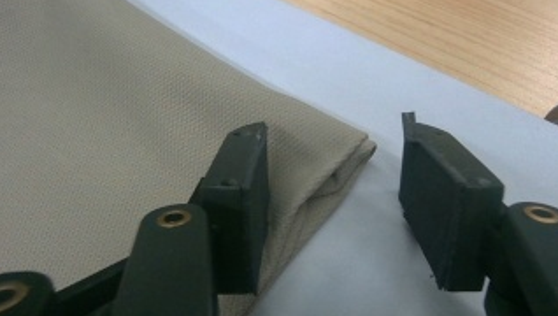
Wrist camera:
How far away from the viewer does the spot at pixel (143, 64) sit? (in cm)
11.6

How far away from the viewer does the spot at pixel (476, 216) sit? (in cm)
7.0

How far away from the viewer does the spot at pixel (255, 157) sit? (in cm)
8.0

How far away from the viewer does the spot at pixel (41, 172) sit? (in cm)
10.8

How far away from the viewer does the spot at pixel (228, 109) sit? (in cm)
10.4

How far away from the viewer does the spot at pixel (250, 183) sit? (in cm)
7.1

